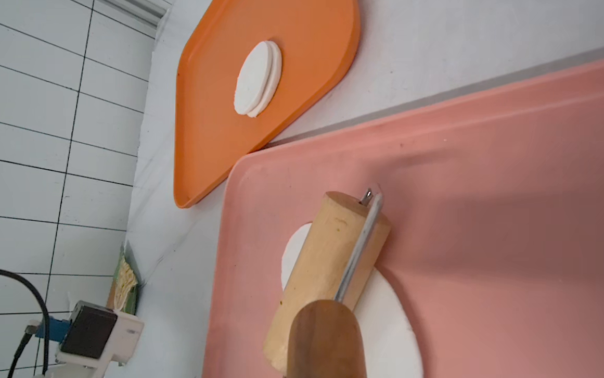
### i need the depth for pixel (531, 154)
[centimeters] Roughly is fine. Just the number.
13

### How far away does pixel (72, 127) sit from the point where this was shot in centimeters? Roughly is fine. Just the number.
65

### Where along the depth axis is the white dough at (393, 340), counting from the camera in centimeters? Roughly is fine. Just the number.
17

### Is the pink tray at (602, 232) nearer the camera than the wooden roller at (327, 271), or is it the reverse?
pink tray

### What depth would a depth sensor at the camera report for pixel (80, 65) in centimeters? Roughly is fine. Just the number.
67

